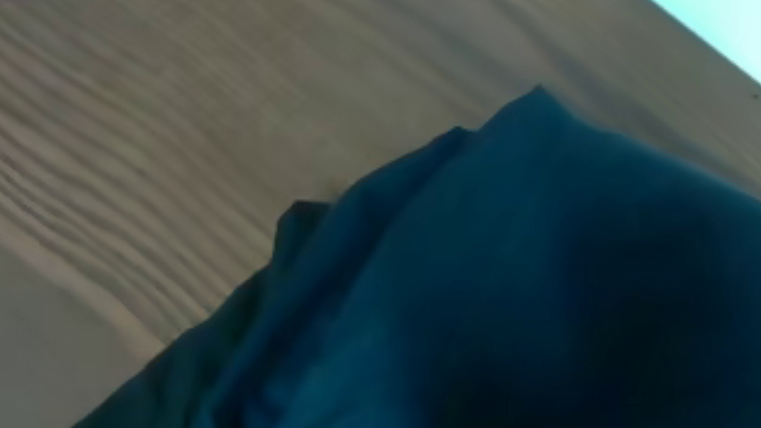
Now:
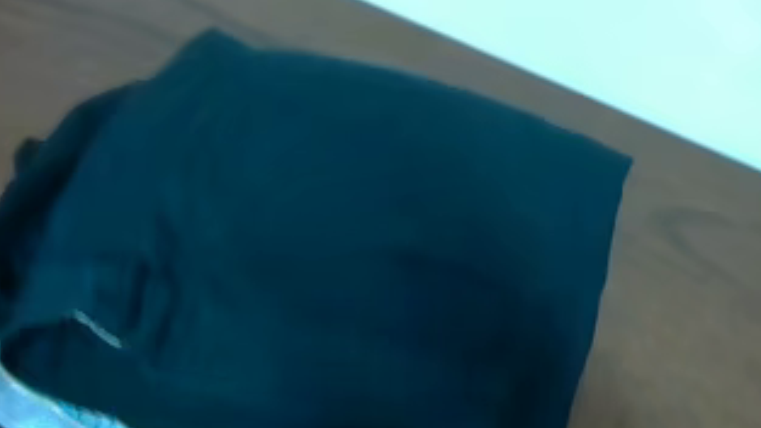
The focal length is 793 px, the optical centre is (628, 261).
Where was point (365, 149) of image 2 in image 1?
[698, 332]
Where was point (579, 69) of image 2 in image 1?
out of view
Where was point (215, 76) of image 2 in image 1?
[532, 176]
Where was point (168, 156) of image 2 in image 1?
[458, 304]
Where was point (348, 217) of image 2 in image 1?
out of view
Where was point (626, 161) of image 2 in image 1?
out of view
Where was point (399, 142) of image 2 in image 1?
[742, 328]
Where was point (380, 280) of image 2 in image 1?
out of view
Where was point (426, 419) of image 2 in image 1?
out of view
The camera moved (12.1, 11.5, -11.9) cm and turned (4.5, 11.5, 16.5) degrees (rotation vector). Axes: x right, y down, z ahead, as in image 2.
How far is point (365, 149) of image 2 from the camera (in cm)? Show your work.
In image 1: (698, 332)
Lens distortion: small
Without the rotation = (698, 332) rotated by (-4.5, -11.5, -16.5) degrees = (567, 395)
Disparity in y = 395 - 149 = 246 px
Pixels from centre = 395 - 261 = 134 px
Depth = (focal length * move down - pixels from centre * move ahead) / disparity = (793 * 11.5 - 134 * (-11.9)) / 246 = (9119.5 - (-1594.6)) / 246 = 10714.1 / 246 = 43.6 cm
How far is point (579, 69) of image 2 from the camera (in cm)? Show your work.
In image 1: out of view, so can't triangulate
Depth by eye ≈ 64.2 cm
